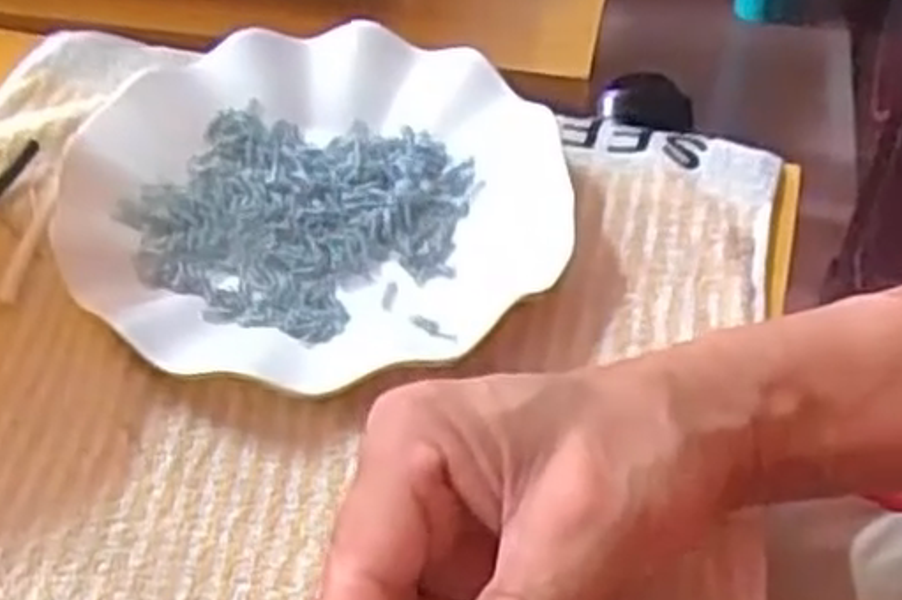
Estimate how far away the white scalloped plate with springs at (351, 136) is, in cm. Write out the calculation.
Opposite edges: (51, 210), (576, 210)
Physical span ≈ 19.6 cm
Span in pixels = 576 − 51 = 525 px
Focal length ≈ 1180 px
Depth = focal length × physical span / span in pixels = 1180 × 19.6 / 525 = 44.1 cm
